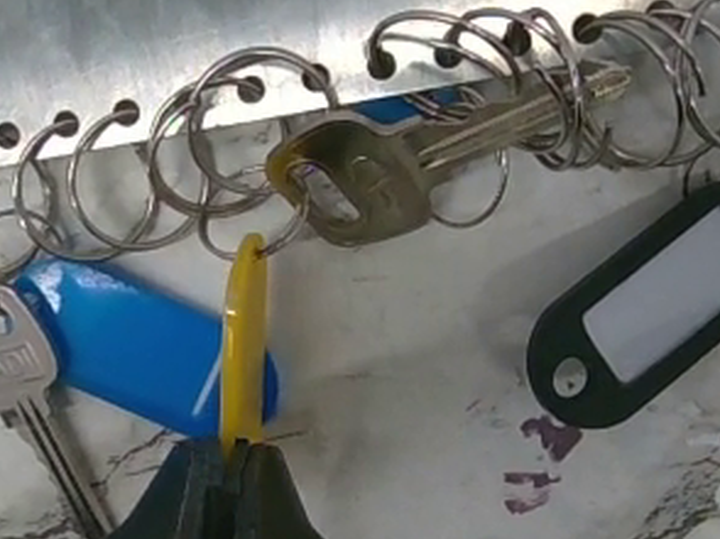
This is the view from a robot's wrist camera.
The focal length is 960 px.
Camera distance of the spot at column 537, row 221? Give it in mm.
It's about 159mm away.
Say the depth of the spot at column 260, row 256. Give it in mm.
Looks like 157mm.
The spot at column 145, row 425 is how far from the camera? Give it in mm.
Close to 168mm.
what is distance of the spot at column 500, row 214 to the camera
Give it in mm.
Roughly 159mm.
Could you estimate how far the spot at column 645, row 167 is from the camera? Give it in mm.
The camera is 155mm from the spot at column 645, row 167.
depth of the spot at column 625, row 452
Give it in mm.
It's 168mm away.
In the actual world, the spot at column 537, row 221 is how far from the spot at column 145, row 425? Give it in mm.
Estimated: 76mm.
